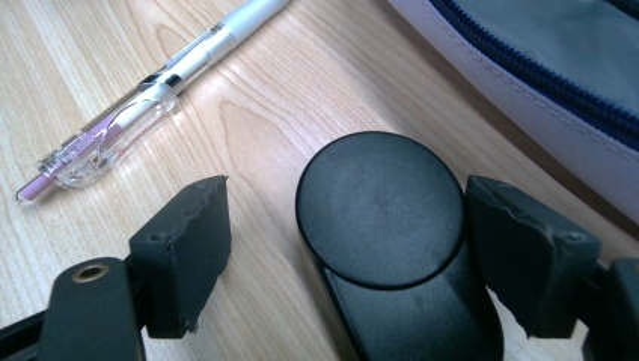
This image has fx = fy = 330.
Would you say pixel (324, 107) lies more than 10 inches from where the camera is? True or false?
False.
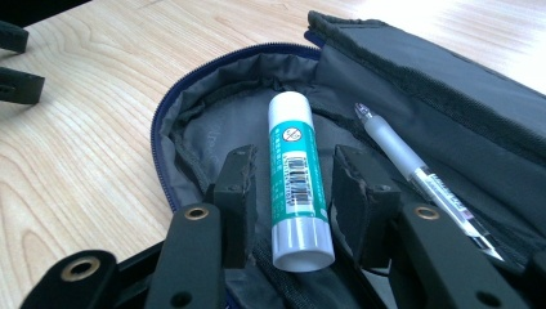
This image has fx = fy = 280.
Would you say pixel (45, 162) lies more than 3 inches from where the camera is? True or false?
True.
